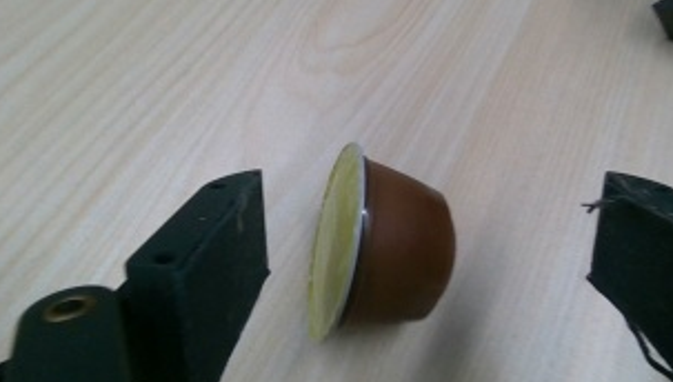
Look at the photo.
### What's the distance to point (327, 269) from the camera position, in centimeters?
13.3 cm

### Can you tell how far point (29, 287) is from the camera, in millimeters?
161 mm

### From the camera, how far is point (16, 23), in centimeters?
22.0 cm

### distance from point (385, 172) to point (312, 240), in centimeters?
4.6 cm

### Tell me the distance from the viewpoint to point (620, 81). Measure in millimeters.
186 mm

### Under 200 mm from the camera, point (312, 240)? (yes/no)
yes

